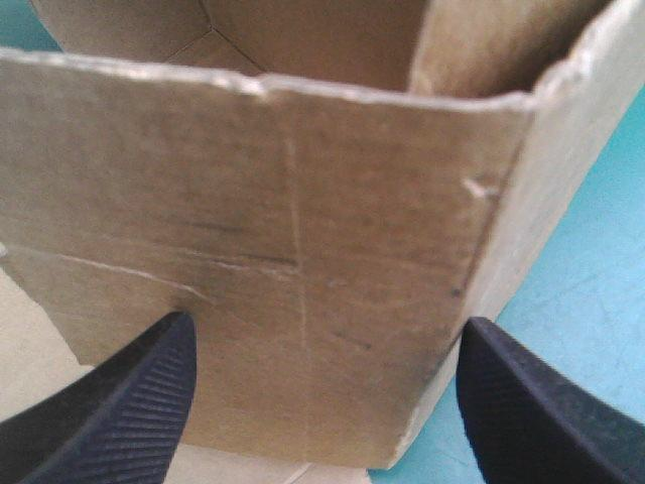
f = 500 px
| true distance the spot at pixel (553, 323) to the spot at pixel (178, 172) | 21 centimetres. |
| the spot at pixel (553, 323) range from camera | 24 centimetres. |
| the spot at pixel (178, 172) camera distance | 9 centimetres. |
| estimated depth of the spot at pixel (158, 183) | 9 centimetres. |
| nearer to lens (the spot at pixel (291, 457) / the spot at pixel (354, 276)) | The spot at pixel (354, 276). |
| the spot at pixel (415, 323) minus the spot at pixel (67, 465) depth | 5 centimetres. |
